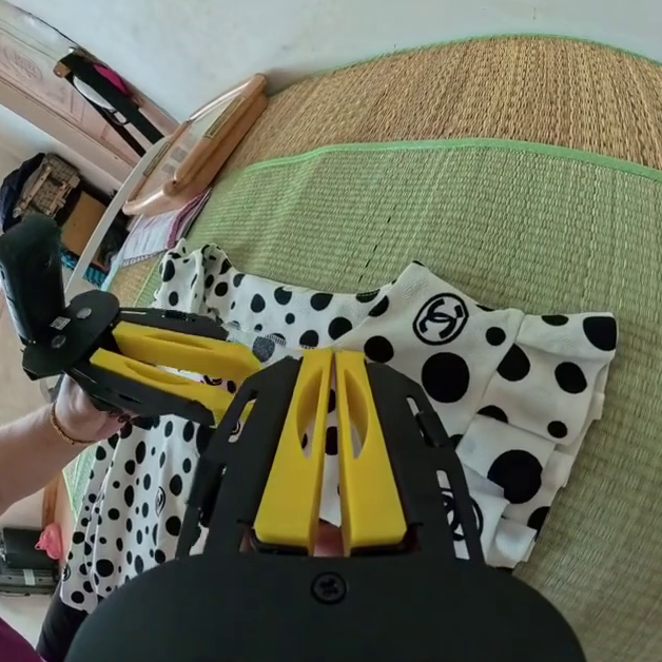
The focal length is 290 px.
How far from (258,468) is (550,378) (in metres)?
0.138

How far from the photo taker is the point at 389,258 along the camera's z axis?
212 millimetres

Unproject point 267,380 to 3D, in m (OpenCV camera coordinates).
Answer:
(-0.022, 0.016, 0.098)

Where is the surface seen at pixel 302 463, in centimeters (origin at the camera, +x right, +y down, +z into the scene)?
(-0.7, 3.4, 7.0)

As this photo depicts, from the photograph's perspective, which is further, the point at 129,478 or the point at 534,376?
the point at 129,478

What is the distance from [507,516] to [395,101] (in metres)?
0.397

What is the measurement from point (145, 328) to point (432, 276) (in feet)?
0.592

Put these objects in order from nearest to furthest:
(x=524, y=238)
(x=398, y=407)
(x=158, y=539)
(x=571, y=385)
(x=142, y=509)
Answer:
(x=398, y=407) → (x=571, y=385) → (x=524, y=238) → (x=158, y=539) → (x=142, y=509)

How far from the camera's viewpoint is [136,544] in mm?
243

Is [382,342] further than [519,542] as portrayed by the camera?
Yes

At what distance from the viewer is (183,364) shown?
166 mm

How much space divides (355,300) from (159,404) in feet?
0.458

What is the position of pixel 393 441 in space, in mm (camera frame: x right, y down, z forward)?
(18, 30, 77)

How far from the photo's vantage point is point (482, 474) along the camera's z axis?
0.125m

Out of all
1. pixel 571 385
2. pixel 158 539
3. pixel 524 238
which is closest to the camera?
pixel 571 385

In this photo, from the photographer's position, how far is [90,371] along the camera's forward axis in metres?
0.134

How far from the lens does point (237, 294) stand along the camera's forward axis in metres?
0.282

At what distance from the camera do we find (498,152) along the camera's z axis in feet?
0.635

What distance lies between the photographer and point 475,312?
0.148 metres

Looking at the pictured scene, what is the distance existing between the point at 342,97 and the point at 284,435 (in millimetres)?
454

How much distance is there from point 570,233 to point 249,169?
0.408m

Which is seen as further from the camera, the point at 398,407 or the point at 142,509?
the point at 142,509

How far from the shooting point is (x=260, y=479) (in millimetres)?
66
